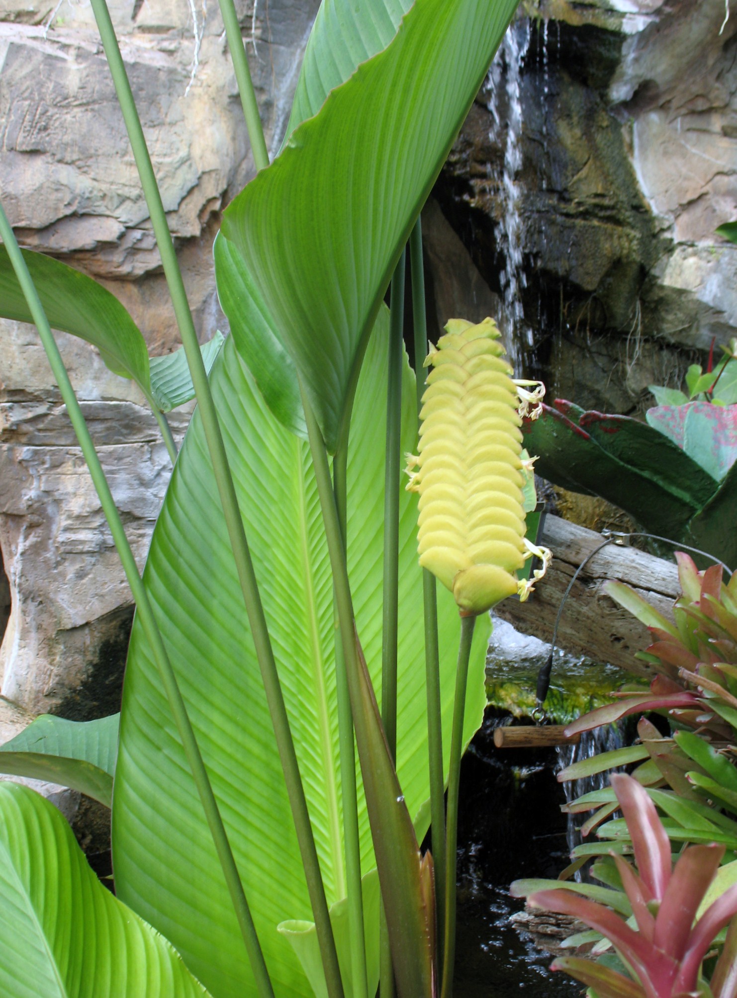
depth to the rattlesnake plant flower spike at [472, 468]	644 mm
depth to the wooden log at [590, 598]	1412 mm
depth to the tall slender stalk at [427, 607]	756 mm
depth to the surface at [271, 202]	593 mm
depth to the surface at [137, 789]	827 mm
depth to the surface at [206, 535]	871 mm
